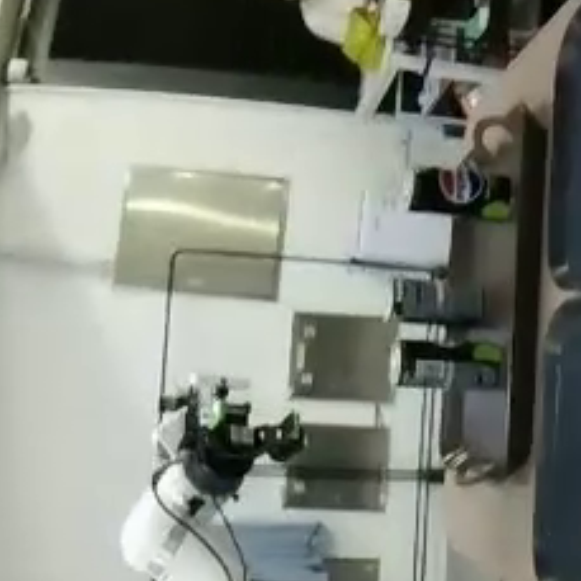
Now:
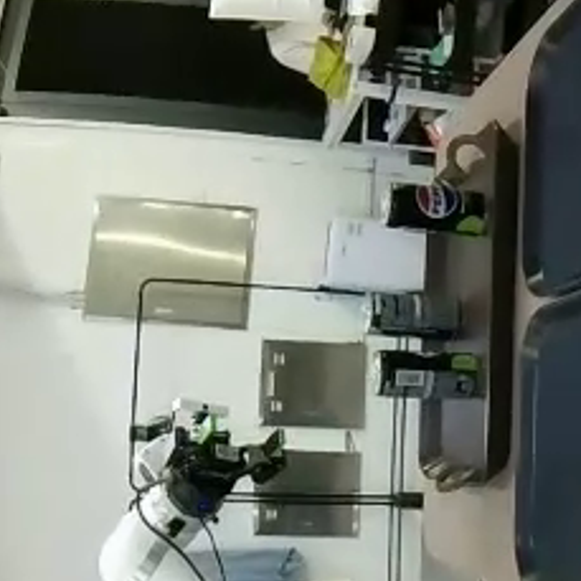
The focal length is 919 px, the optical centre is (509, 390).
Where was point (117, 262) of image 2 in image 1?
[149, 232]
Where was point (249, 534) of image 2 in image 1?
[277, 506]
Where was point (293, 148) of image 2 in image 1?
[326, 119]
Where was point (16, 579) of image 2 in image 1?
[42, 548]
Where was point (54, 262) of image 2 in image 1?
[85, 231]
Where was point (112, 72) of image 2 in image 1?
[145, 41]
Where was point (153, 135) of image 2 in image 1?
[186, 105]
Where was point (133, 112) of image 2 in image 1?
[166, 82]
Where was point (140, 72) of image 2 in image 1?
[174, 41]
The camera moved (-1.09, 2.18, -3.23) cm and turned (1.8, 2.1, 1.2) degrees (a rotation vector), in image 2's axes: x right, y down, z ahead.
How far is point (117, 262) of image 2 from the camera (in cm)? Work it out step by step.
Match in image 1: (149, 232)
Lens distortion: too large to triangulate
Depth by eye ~ 410.7 cm
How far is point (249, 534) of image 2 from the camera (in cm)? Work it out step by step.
Match in image 1: (277, 506)
Lens distortion: too large to triangulate
Depth by eye ~ 422.8 cm
